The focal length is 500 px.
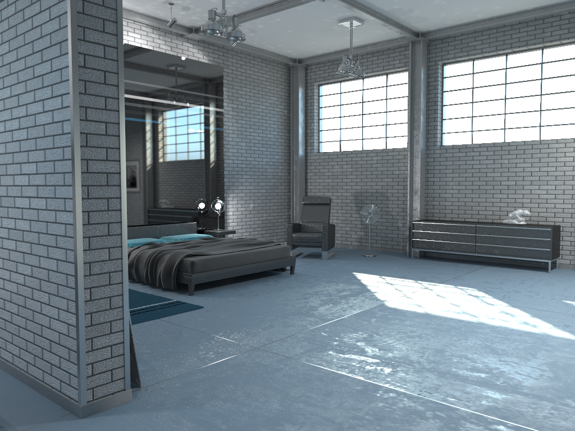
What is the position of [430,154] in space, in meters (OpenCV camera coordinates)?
(2.60, -1.11, 9.07)

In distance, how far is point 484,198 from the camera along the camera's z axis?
846cm

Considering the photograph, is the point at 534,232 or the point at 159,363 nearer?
the point at 159,363

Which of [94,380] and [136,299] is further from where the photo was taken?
[136,299]

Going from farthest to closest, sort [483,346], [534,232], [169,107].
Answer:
1. [169,107]
2. [534,232]
3. [483,346]

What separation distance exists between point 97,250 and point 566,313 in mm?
4565

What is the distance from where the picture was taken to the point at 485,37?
328 inches

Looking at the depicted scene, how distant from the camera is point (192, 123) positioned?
871 centimetres

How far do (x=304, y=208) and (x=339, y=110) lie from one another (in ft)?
8.11

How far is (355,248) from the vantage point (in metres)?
10.2

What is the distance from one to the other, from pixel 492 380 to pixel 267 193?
753 centimetres

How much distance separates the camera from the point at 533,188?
796 centimetres

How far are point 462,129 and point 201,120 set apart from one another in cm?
465

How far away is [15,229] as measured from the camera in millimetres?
3279

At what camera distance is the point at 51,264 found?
9.69 ft

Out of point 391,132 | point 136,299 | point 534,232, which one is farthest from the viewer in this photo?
point 391,132

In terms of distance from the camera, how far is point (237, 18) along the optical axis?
6.20 m

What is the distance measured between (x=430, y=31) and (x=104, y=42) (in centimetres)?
722

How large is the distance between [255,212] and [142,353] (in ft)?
21.2

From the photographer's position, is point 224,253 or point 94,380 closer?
point 94,380

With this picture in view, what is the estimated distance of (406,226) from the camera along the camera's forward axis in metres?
9.44

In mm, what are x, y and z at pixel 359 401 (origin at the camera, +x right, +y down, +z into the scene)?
(431, 1121, 2998)

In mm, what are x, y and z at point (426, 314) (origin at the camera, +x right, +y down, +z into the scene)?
(1401, 999, 5018)
